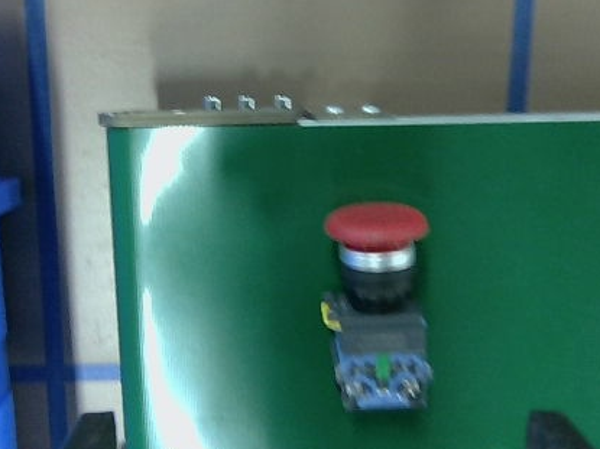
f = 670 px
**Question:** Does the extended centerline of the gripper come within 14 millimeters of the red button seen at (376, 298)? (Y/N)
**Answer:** N

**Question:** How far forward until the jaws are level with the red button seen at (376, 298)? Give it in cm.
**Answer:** 11.5

